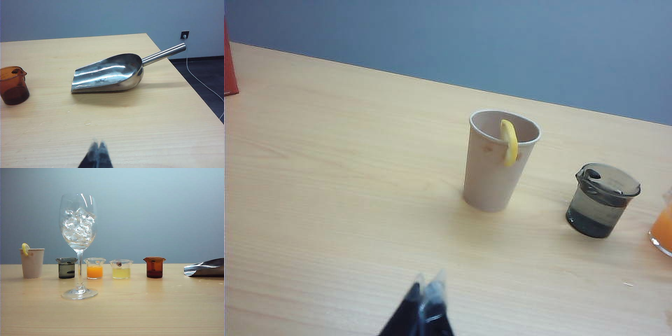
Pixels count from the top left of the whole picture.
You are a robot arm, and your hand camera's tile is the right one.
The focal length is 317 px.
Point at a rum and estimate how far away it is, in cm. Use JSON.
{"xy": [593, 213], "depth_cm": 32.9}
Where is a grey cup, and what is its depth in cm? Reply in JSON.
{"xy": [602, 200], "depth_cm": 31.8}
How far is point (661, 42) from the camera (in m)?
0.62
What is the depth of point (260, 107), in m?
0.46
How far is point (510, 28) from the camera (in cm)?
62.9
